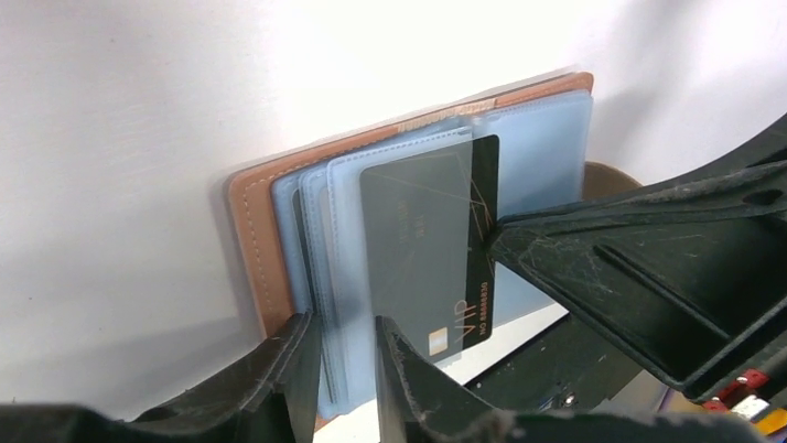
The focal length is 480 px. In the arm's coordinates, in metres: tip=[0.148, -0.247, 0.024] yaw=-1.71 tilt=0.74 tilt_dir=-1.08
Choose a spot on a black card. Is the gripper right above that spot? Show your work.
Black card: at (430, 192)
Going straight down, the gripper lands at: (332, 312)
Error right in the image ≈ 0.037 m
Error up in the image ≈ 0.033 m
Image right, in the arm's axes = (cos(yaw), sin(yaw)) = (cos(-1.71), sin(-1.71)) = (-0.139, -0.990)
Image up, in the arm's axes = (-sin(yaw), cos(yaw)) = (0.990, -0.139)
Move = error right · image right + error up · image up = 0.037 · (-0.139, -0.990) + 0.033 · (0.990, -0.139) = (0.028, -0.041) m
Goal = tip + move = (0.148, -0.247) + (0.028, -0.041) = (0.176, -0.288) m
Length of the move = √(0.028² + (-0.041)²) = 0.050 m
Lined up (within 0.02 m)? 0.050 ≥ 0.02, so no
